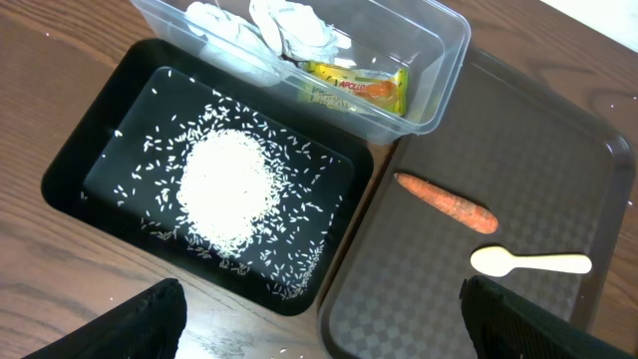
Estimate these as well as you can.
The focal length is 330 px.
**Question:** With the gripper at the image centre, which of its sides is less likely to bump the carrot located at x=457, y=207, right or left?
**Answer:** left

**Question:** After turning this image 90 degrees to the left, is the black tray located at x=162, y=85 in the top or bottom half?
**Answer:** bottom

